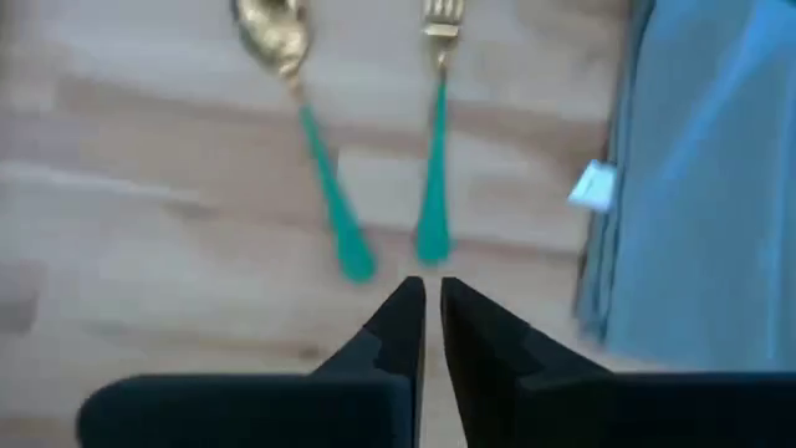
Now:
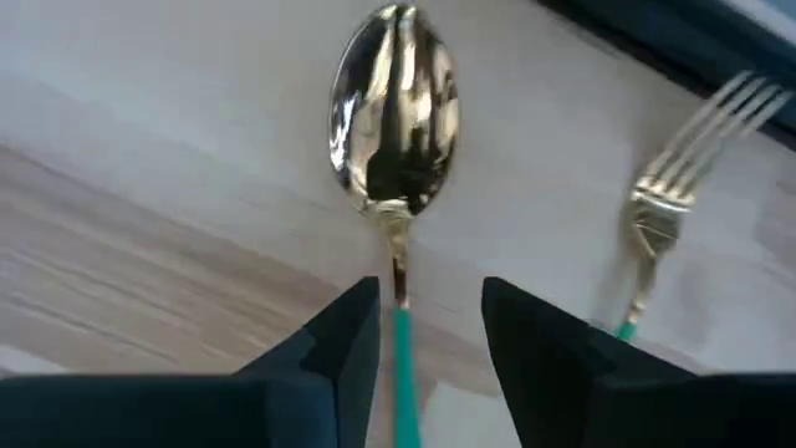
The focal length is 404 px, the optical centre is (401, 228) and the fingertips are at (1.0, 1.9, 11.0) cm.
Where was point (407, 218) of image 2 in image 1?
[297, 69]
